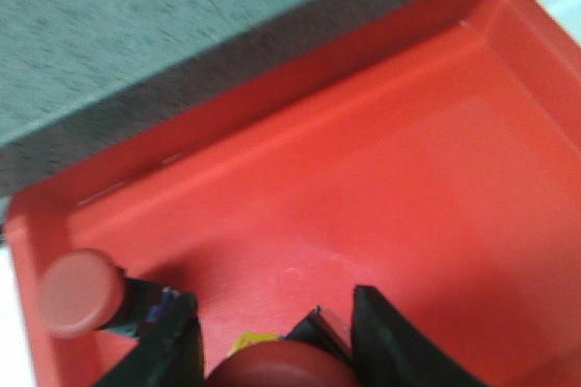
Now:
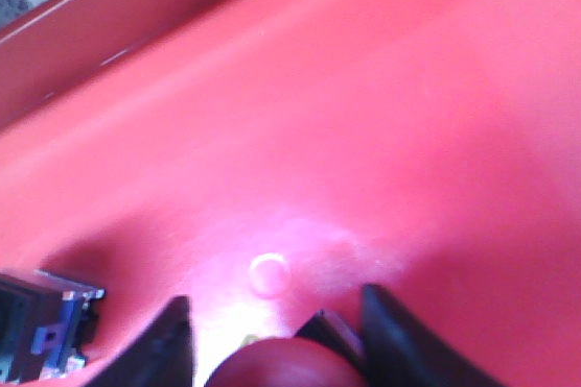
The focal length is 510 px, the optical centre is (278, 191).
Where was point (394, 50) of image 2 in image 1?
[366, 149]
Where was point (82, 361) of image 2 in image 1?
hidden
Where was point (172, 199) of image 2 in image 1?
[227, 236]
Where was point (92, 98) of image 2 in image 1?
[175, 173]
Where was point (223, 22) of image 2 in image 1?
[261, 129]
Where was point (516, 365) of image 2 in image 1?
[440, 329]
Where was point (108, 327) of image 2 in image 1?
hidden
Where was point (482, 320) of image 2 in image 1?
[420, 304]
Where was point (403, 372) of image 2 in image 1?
on the gripper
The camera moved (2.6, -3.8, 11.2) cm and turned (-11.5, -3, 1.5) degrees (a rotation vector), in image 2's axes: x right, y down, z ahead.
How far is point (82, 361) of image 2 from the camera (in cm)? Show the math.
Same point in image 1: hidden, so can't triangulate
Estimated depth ≈ 18.8 cm
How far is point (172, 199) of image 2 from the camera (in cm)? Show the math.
Same point in image 1: (227, 236)
Lens distortion: small
With the camera's turn undone = (227, 236) rotated by (11.5, 3, -1.5) degrees = (254, 134)
Parallax in x = 254 − 172 = 82 px
Pixels from centre = 254 − 278 = -24 px
Depth = (focal length × move right − pixels from centre × move ahead) / parallax = (510 × 2.6 − (-24) × 11.2) / 82 = (1326 − (-268.8)) / 82 = 1594.8 / 82 = 19.4 cm
